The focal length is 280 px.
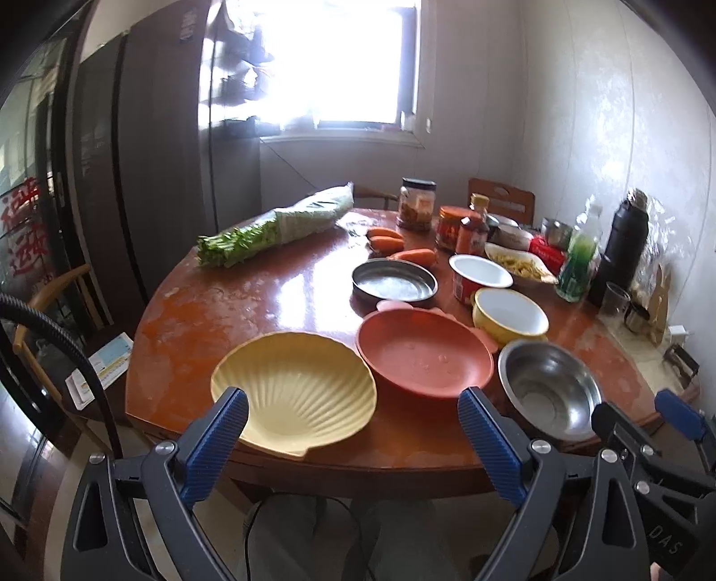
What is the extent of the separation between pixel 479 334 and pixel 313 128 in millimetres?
1489

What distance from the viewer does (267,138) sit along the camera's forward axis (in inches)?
49.49

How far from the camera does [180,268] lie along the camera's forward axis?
467mm

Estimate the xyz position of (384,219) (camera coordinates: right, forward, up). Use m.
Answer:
(0.087, 0.802, 0.285)

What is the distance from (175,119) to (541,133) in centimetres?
173.6

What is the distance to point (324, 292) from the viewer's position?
422mm

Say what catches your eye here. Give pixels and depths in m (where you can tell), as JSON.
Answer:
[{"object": "terracotta plate", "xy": [425, 353], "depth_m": 0.314}, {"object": "yellow bowl", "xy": [509, 313], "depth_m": 0.369}, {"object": "white bowl", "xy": [478, 273]}, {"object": "yellow shell-shaped plate", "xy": [295, 393], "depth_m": 0.256}, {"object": "dark metal pan", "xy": [394, 281], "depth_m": 0.459}, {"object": "steel bowl", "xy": [551, 388], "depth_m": 0.269}]

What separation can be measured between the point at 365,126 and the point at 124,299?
1.66m

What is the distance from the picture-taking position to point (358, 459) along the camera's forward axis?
207mm

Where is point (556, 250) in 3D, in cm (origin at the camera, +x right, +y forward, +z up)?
(48.4, 51.9, 14.9)

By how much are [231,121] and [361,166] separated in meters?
0.77

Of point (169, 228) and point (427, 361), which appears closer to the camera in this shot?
point (427, 361)

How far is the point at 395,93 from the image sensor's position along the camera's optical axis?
1197 mm

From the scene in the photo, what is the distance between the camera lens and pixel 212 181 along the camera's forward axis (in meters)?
0.88

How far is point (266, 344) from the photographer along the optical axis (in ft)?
0.93

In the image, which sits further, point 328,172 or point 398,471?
point 328,172

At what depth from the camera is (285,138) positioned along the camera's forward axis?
126.9 centimetres

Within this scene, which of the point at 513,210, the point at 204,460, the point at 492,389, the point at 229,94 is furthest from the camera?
the point at 513,210
